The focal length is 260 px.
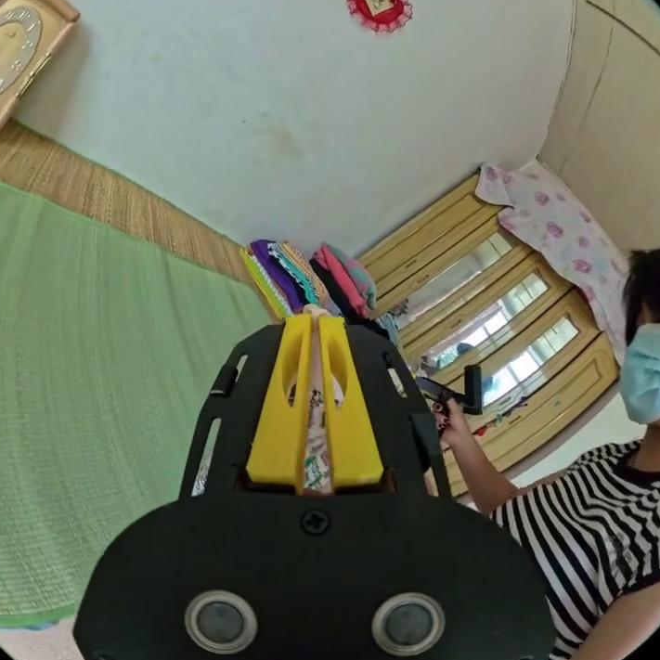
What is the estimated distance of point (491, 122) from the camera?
119.9 centimetres

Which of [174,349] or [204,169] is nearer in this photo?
[174,349]

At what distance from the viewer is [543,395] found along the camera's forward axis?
4.415 feet

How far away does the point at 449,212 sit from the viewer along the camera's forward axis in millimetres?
1670

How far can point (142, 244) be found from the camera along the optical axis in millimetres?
546

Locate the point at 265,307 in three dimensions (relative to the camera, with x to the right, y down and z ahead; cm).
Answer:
(-26.0, -8.9, 102.7)

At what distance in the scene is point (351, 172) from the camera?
44.86 inches

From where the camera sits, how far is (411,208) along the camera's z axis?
1681 millimetres

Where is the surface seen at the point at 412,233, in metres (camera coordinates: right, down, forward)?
(0.591, -0.680, 1.739)

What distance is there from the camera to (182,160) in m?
0.68

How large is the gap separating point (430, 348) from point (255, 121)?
60.73 inches

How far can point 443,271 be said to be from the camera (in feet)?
5.37

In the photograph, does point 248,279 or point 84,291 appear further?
point 248,279

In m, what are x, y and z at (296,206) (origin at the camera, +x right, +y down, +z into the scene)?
(-0.155, -0.589, 1.163)

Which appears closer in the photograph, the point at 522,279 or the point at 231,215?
the point at 231,215

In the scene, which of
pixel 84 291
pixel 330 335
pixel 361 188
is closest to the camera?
pixel 330 335

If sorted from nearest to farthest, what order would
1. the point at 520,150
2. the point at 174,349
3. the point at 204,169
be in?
the point at 174,349 < the point at 204,169 < the point at 520,150

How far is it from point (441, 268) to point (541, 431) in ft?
4.23

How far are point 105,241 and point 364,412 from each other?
0.66 metres

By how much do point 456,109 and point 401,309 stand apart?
1.28 m

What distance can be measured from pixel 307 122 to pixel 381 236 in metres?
1.12

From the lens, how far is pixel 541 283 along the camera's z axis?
1435mm

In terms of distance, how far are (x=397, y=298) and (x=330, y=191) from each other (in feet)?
2.72
